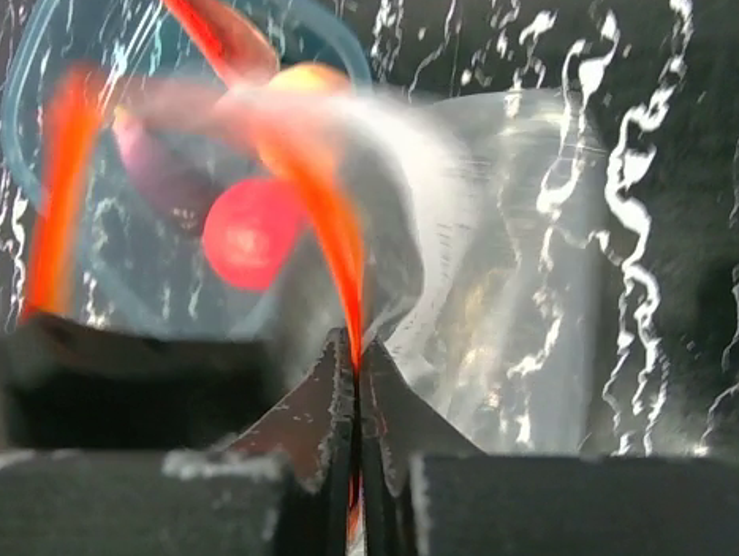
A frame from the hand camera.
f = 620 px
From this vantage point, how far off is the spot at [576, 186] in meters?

Roughly 0.367 metres

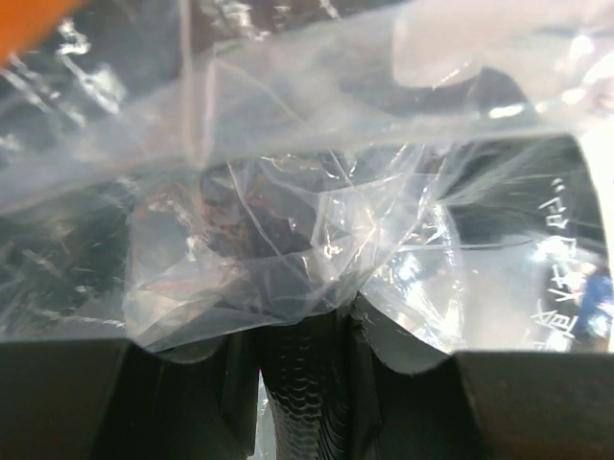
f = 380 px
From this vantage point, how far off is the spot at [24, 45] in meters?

Roughly 0.238 metres

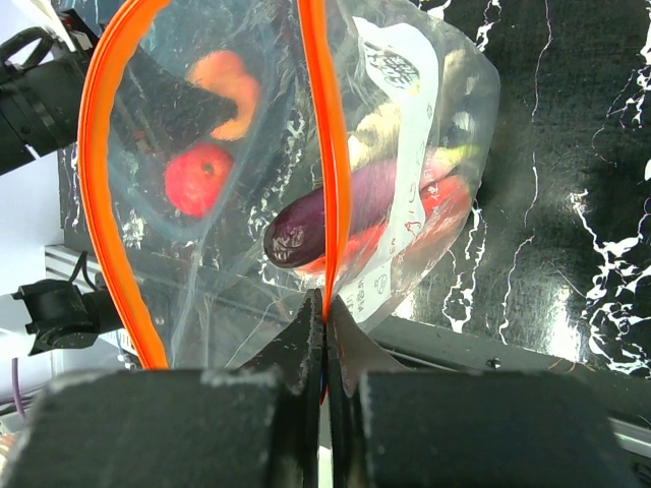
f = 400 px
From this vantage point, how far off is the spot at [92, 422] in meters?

Roughly 0.032 metres

